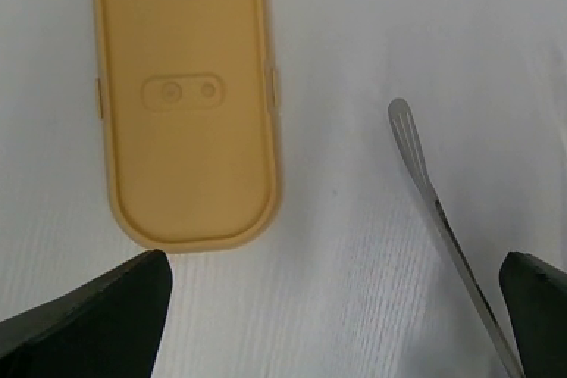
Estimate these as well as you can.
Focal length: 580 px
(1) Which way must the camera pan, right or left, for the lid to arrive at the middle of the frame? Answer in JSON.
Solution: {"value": "left"}
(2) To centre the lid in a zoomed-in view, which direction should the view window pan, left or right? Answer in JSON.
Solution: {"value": "left"}
